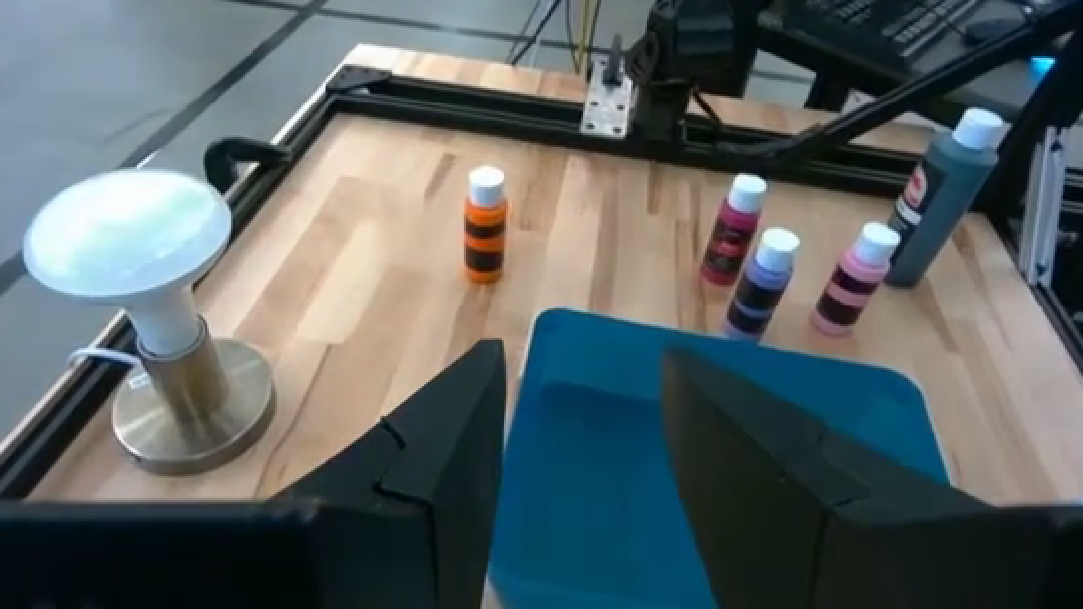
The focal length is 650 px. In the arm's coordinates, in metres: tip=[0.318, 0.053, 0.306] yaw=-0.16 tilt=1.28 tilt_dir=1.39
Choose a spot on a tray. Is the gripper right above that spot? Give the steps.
Tray: at (604, 458)
Going straight down, the gripper lands: below the picture
Gap right in the picture: about 0.059 m
Gap up in the picture: about 0.191 m
Picture right, in the arm's axes = (cos(yaw), sin(yaw)) = (cos(-0.16), sin(-0.16)) = (0.987, -0.159)
Picture up, in the arm's axes = (-sin(yaw), cos(yaw)) = (0.159, 0.987)
Move = gap right * picture right + gap up * picture up = 0.059 * (0.987, -0.159) + 0.191 * (0.159, 0.987) = (0.089, 0.179) m
New position = tip + move = (0.318, 0.053) + (0.089, 0.179) = (0.407, 0.232) m
Length of the move = sqrt(0.089^2 + 0.179^2) = 0.200 m
Lined up (within 0.02 m)? 0.200 >= 0.02, so no
